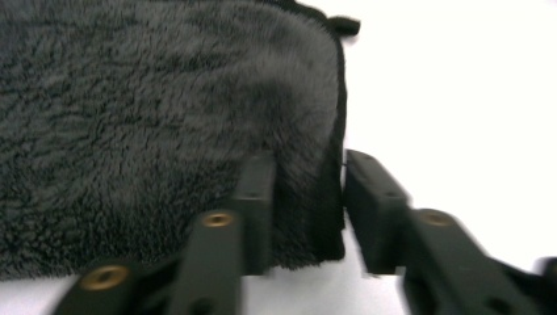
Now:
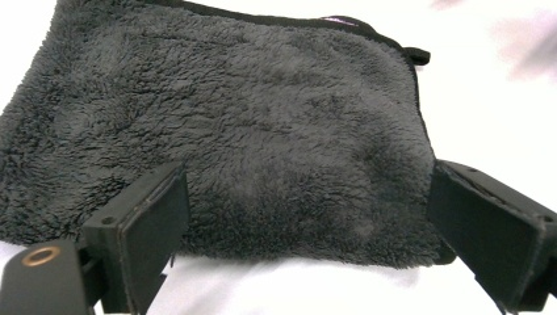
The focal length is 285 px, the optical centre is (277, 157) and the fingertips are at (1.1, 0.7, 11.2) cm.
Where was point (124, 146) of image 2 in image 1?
out of view
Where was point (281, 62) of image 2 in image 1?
[178, 44]
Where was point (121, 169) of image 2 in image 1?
out of view
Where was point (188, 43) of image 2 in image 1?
[65, 30]
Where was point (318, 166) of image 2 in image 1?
[208, 161]
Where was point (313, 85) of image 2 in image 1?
[212, 69]
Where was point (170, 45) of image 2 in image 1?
[41, 33]
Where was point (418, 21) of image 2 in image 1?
out of view
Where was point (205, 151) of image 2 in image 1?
[77, 157]
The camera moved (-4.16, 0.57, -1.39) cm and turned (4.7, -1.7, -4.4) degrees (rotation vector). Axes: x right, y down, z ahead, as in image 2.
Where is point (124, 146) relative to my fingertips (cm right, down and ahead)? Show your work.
In image 1: out of view, so can't triangulate
Estimated depth ≈ 11.9 cm
Right of the camera = (x − centre x) × depth / focal length = (124 − 277) × 11.9 / 285 = -6.4 cm
Down from the camera = (y − centre y) × depth / focal length = (146 − 157) × 11.9 / 285 = -0.5 cm
Offset = (right, down, depth) − fingertips = (-6.4, -0.5, 11.9) − (1.1, 0.7, 11.2) = (-7.5, -1.2, 0.7) cm
Between the fingers? no
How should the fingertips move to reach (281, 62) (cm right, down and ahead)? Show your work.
In image 1: (178, 44)
Lens distortion: small
With the camera's turn undone = (178, 44) rotated by (-4.7, 1.7, 4.4) degrees = (198, 65)
Parallax in x = 198 − 281 = -83 px
Pixels from centre = 198 − 277 = -79 px
Depth = (focal length × move right − pixels from centre × move ahead) / parallax = (285 × (-4.16) − (-79) × (-1.39)) / (-83) = (-1185.6 − 109.81) / (-83) = -1295.41 / (-83) = 15.6 cm
Right of the camera = (x − centre x) × depth / focal length = (281 − 277) × 15.6 / 285 = 0.2 cm
Down from the camera = (y − centre y) × depth / focal length = (62 − 157) × 15.6 / 285 = -5.2 cm
Offset = (right, down, depth) − fingertips = (0.2, -5.2, 15.6) − (1.1, 0.7, 11.2) = (-0.9, -5.9, 4.4) cm
Between the fingers? no
